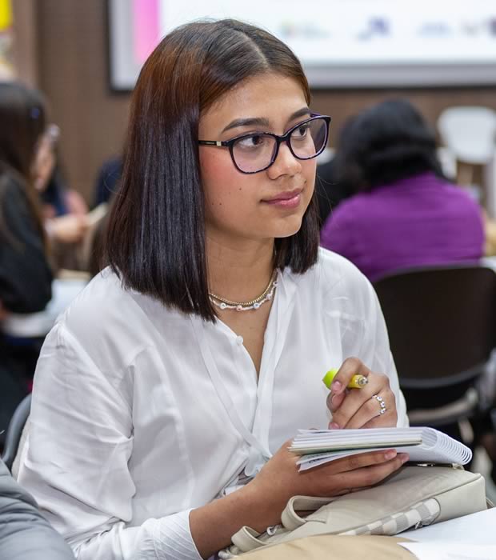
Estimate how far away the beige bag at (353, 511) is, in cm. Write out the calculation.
Endpoints: (220, 553), (485, 480)
True size ≈ 37.5 cm
Size in pixels = sqrt((485 - 220)^2 + (553 - 480)^2) = 275 px
Focal length ≈ 870 px
Depth = focal length * true size / size in pixels = 870 * 37.5 / 275 = 118.6 cm
